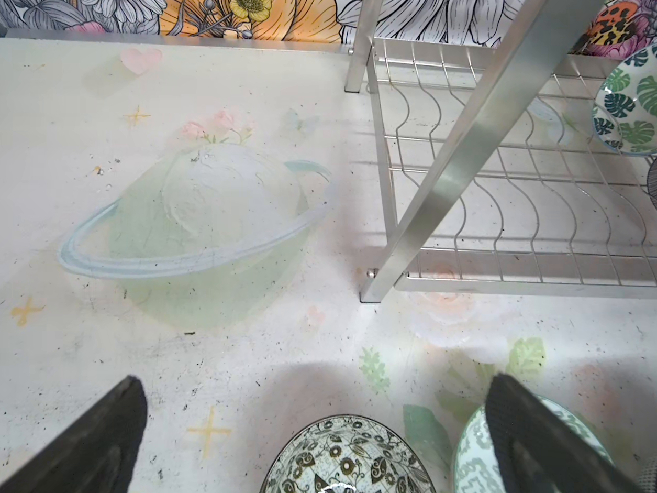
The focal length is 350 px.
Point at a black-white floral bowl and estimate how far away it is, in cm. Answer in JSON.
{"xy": [347, 472], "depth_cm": 25.9}
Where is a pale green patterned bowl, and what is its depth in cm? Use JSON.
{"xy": [647, 112], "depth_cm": 43.0}
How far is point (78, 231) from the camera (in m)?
0.343
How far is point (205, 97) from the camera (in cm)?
44.5
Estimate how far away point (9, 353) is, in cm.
28.7
